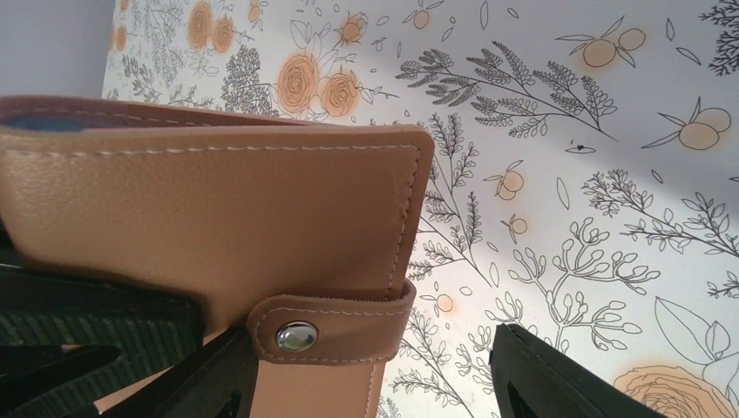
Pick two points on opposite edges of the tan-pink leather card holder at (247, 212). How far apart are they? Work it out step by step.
Actual span ≈ 7.2 cm
Opposite edges: (14, 245), (403, 277)
Span in pixels = √((403 - 14)² + (277 - 245)²) = 390 px
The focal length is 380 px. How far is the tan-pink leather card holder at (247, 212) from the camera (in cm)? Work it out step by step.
Depth = focal length · actual span / span in pixels = 380 · 7.2 / 390 = 7.0 cm
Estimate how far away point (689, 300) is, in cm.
13.4
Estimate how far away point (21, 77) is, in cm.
43.7
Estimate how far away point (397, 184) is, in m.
0.072
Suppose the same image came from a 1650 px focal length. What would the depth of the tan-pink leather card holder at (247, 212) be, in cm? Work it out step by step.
Depth = focal length · actual span / span in pixels = 1650 · 7.2 / 390 = 30.5 cm
